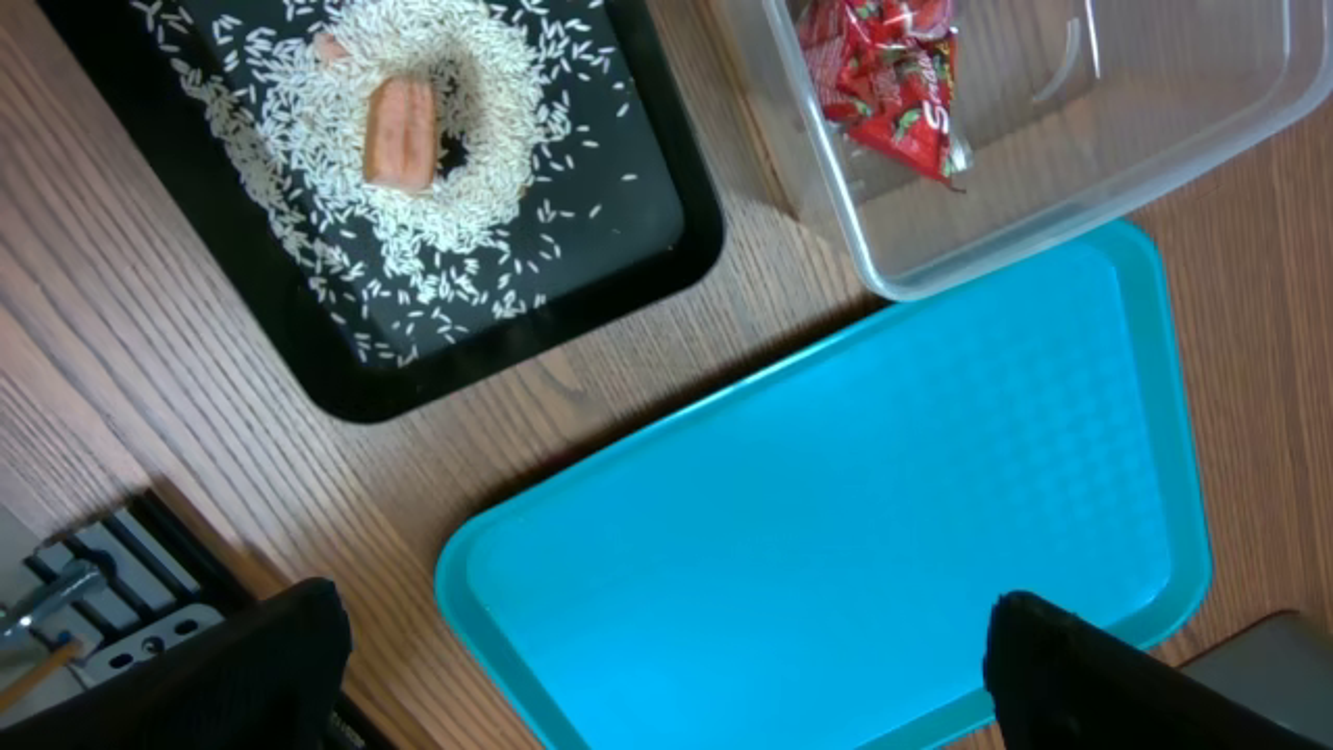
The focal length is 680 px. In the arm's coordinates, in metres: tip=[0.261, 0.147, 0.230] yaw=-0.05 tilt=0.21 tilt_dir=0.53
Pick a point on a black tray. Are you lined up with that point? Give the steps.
Black tray: at (617, 278)
Spot straight below the gripper: (581, 280)
Offset right in the image: about 0.016 m
Offset up in the image: about 0.002 m
Image right, in the arm's axes = (cos(yaw), sin(yaw)) = (cos(-0.05), sin(-0.05)) = (0.999, -0.050)
Image up, in the arm's axes = (-sin(yaw), cos(yaw)) = (0.050, 0.999)
Move = offset right * image right + offset up * image up = 0.016 * (0.999, -0.050) + 0.002 * (0.050, 0.999) = (0.016, 0.001) m
Goal = tip + move = (0.261, 0.147) + (0.016, 0.001) = (0.277, 0.148) m
Length of the move = sqrt(0.016^2 + 0.001^2) = 0.016 m
Lined up (within 0.02 m)? 0.016 < 0.02, so yes
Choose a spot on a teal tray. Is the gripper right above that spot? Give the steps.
Teal tray: at (723, 594)
Spot straight below the gripper: (581, 280)
Offset right in the image: about 0.074 m
Offset up in the image: about -0.185 m
Image right, in the arm's axes = (cos(yaw), sin(yaw)) = (cos(-0.05), sin(-0.05)) = (0.999, -0.050)
Image up, in the arm's axes = (-sin(yaw), cos(yaw)) = (0.050, 0.999)
Move = offset right * image right + offset up * image up = 0.074 * (0.999, -0.050) + (-0.185) * (0.050, 0.999) = (0.065, -0.189) m
Goal = tip + move = (0.261, 0.147) + (0.065, -0.189) = (0.326, -0.042) m
Length of the move = sqrt(0.065^2 + (-0.189)^2) = 0.200 m
Lined up (within 0.02 m)? 0.200 >= 0.02, so no
